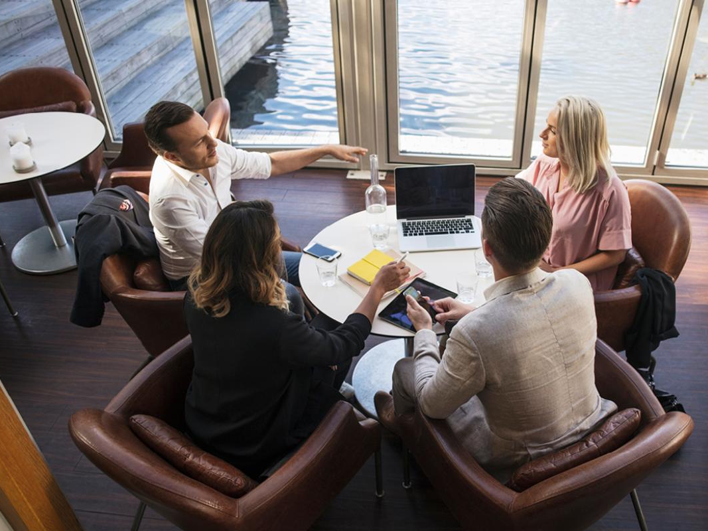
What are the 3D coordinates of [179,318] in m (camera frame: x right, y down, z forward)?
(-0.69, 0.21, 2.40)

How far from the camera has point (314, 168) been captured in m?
4.73

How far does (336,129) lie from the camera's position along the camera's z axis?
469 centimetres

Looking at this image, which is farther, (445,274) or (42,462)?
(445,274)

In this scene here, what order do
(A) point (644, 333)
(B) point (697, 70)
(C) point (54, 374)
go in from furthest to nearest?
1. (B) point (697, 70)
2. (C) point (54, 374)
3. (A) point (644, 333)

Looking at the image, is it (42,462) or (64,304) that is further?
(64,304)

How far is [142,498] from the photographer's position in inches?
62.4

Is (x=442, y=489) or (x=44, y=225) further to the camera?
(x=44, y=225)

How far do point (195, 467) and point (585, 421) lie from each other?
1095 mm

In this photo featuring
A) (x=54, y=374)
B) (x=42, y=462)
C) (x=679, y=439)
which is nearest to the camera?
(x=679, y=439)

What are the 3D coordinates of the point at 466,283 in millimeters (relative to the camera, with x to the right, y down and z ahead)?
(428, 67, 2278)

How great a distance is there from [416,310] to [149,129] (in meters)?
1.35

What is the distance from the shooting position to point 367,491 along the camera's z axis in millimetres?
2388

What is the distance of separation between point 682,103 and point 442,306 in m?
2.98

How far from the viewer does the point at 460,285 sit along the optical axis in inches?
87.5

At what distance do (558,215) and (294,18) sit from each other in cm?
274

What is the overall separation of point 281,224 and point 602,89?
240 centimetres

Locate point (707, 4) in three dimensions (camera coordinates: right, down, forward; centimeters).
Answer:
(215, -158, 359)

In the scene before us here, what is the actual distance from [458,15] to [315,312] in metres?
2.55

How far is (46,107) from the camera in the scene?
401 centimetres

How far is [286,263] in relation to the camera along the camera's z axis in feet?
9.26

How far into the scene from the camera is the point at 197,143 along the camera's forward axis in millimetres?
2531

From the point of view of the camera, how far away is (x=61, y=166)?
3287 mm
